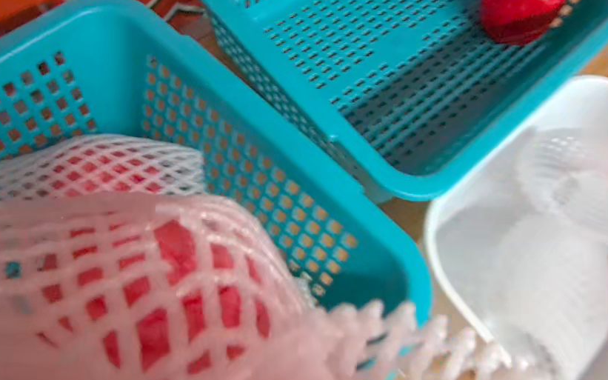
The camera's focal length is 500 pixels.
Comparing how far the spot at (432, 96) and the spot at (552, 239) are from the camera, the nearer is the spot at (552, 239).
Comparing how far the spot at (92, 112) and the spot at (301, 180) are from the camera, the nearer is the spot at (301, 180).
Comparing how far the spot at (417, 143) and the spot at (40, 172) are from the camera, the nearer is the spot at (40, 172).
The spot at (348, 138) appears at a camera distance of 0.28 metres.
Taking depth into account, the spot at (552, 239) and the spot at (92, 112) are 0.31 metres apart.
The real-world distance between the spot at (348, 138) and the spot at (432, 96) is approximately 0.19 metres.
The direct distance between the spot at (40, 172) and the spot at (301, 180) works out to 0.15 metres.
